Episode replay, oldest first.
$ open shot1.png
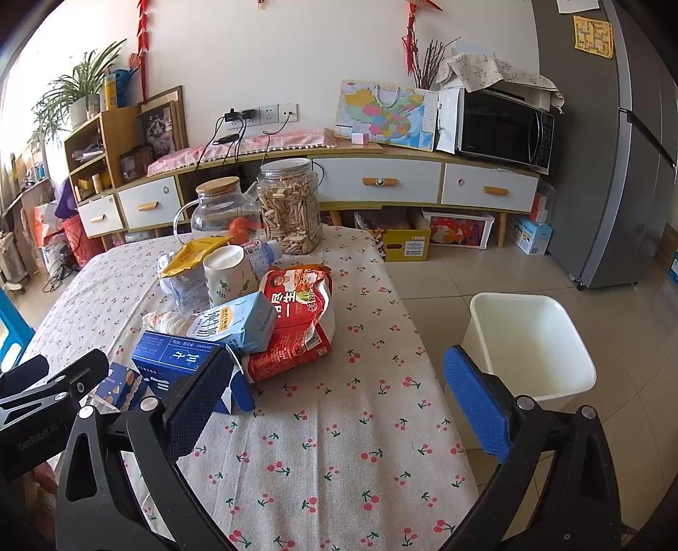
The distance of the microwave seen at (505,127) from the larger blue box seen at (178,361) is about 1.102m.
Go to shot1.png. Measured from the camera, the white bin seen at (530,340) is 0.437m away.
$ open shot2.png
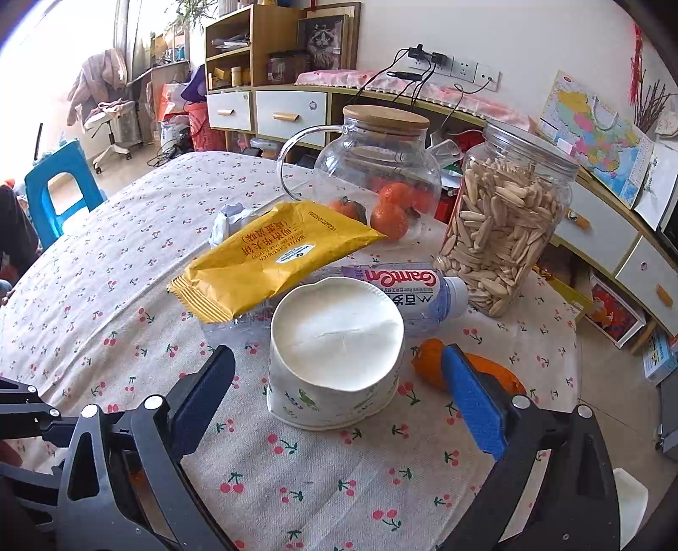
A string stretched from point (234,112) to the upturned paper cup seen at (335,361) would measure 1.242m.
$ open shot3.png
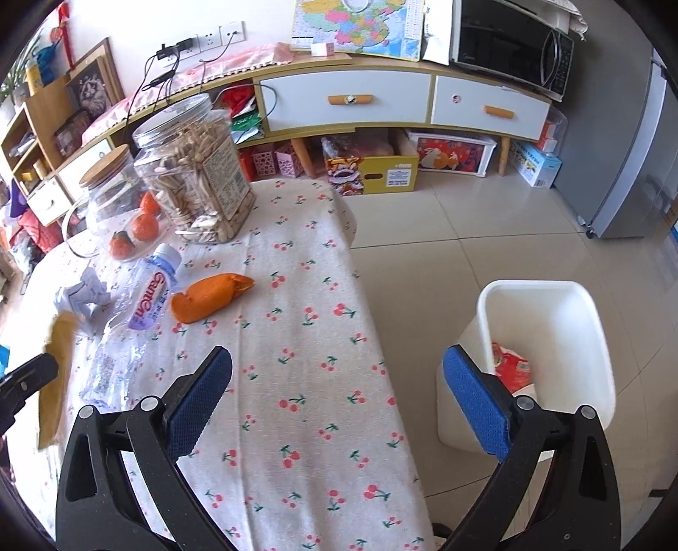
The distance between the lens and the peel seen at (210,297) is 0.208m.
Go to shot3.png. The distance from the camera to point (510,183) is 0.838m.
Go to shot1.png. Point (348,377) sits 0.249m from the camera.
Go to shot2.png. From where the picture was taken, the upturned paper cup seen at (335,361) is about 0.094m away.
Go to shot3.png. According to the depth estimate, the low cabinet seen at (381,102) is 0.614m from the camera.
